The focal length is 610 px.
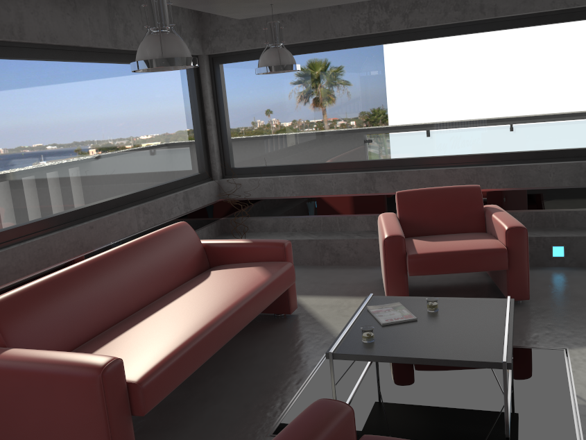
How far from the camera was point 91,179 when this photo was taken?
5.57 m

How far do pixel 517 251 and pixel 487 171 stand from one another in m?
1.64

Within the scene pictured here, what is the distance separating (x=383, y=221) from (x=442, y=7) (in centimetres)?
237

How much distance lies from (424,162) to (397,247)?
1.98 meters

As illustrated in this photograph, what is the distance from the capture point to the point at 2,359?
126 inches

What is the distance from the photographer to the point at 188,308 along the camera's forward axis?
418 centimetres

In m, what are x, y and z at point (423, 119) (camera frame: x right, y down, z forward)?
(1.43, -1.10, 6.70)

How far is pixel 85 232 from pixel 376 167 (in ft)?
10.7

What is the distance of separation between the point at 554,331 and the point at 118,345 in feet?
10.0

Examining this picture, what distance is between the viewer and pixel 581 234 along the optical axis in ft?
19.5

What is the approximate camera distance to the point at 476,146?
6.56 metres

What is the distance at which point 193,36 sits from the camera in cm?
701

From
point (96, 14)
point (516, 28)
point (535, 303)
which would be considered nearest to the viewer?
point (535, 303)

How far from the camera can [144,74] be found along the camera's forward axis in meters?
6.37

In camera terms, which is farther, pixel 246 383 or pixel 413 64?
pixel 413 64

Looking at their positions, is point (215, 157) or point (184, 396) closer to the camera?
point (184, 396)

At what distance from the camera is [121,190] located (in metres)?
5.98

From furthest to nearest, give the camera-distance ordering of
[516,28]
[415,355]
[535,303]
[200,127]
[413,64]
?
1. [200,127]
2. [413,64]
3. [516,28]
4. [535,303]
5. [415,355]

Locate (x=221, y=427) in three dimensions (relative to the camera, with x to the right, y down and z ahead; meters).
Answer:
(-0.42, 1.21, 3.62)

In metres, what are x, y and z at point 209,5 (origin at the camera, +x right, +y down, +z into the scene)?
(-0.67, -1.72, 4.90)

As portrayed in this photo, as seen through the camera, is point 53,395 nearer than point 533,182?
Yes

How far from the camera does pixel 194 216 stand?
6.97 meters

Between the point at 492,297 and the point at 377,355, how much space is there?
91.4 inches
